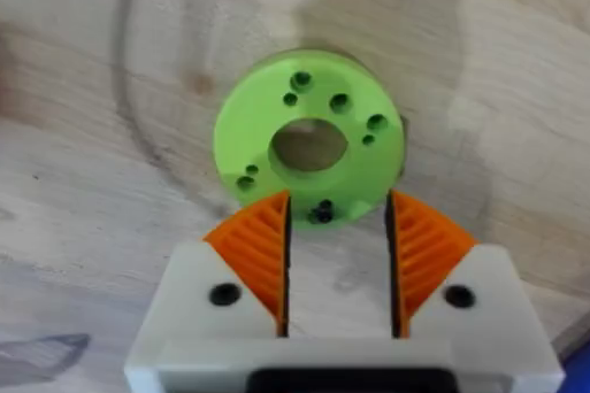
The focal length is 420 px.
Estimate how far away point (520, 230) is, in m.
0.243
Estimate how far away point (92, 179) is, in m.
0.220
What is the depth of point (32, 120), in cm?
20.3
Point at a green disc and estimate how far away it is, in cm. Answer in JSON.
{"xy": [309, 84], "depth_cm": 17.9}
